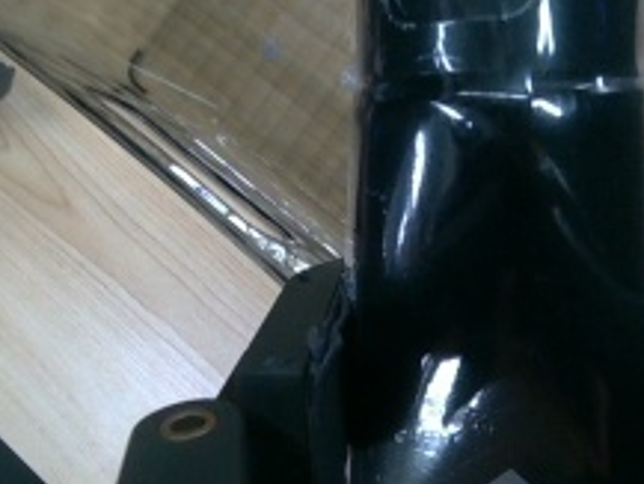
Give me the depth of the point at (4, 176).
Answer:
0.309 metres.
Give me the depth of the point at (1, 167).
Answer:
0.310 metres.
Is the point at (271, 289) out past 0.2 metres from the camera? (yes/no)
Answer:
Yes.
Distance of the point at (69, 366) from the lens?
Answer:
0.293 metres.
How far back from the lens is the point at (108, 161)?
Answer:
0.291 metres.
